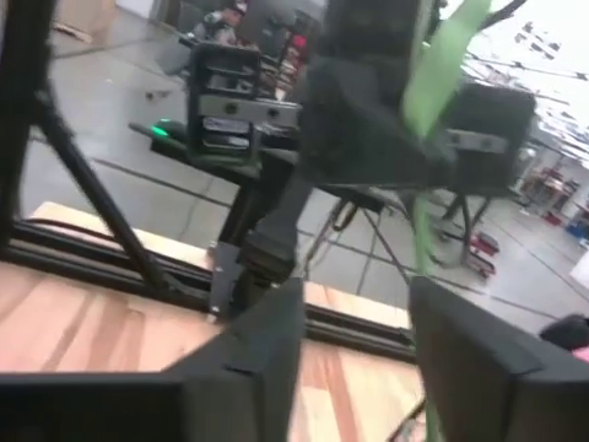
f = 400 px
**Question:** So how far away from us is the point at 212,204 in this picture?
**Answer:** about 288.8 cm

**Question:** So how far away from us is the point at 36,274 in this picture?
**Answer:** about 55.7 cm

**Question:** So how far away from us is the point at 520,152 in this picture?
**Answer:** about 22.2 cm

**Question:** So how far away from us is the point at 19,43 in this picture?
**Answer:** about 44.0 cm

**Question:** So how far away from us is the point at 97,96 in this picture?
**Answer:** about 375.8 cm

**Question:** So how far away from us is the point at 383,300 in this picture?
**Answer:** about 278.3 cm

